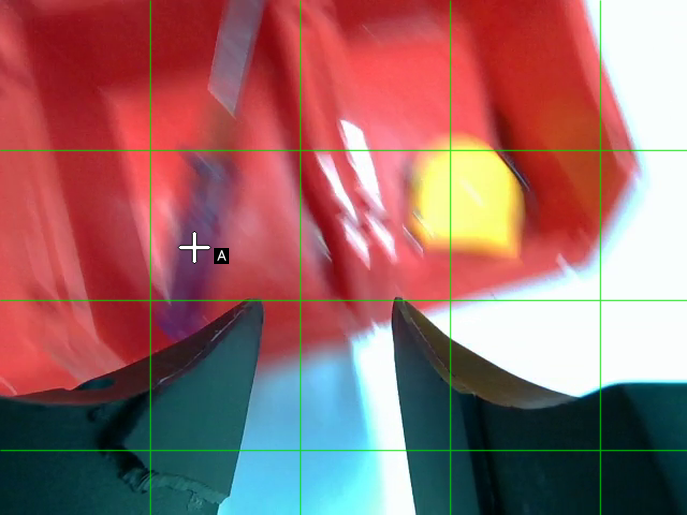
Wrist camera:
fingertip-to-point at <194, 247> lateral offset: 0.077 m left
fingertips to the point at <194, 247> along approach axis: 0.073 m
